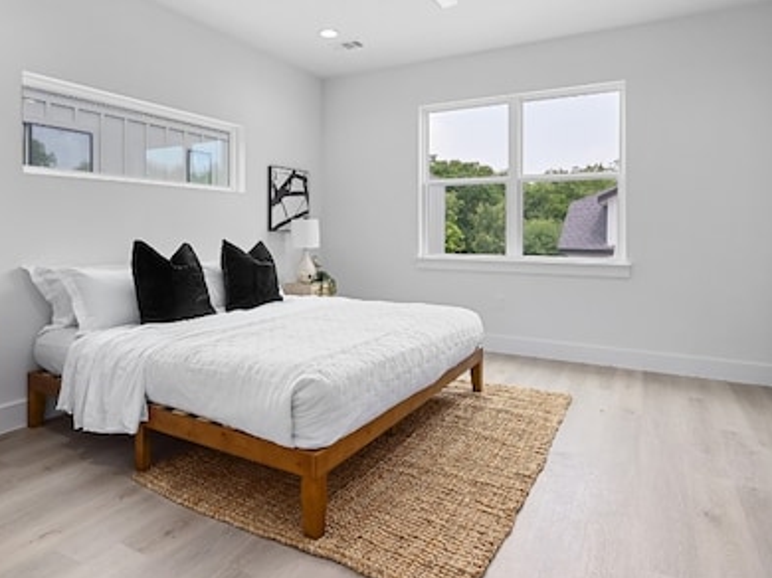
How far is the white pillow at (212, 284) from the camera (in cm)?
366.9
